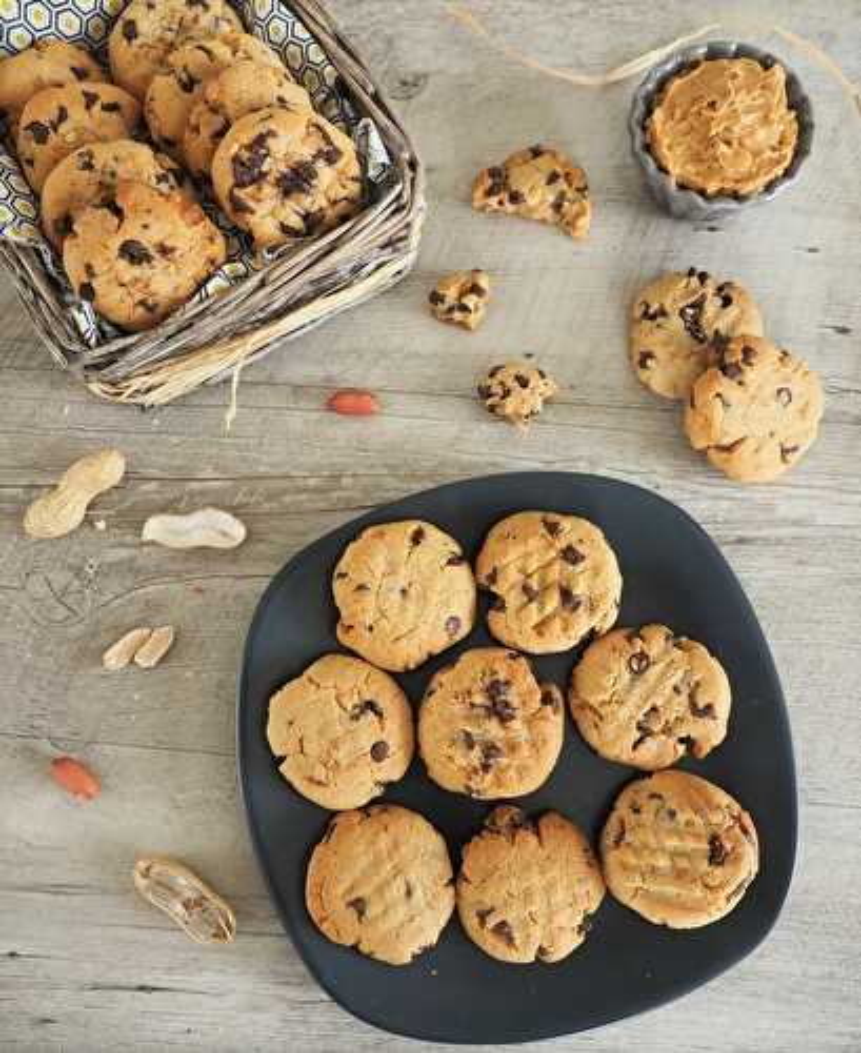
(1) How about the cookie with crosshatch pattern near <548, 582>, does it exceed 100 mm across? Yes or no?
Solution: no
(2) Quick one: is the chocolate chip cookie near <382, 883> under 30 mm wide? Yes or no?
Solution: no
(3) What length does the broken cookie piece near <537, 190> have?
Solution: ~46 mm
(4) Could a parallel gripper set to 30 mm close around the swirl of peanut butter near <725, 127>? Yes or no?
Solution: no
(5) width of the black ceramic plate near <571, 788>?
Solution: ~222 mm
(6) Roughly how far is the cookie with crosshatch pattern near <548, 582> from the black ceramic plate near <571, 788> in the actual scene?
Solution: ~82 mm
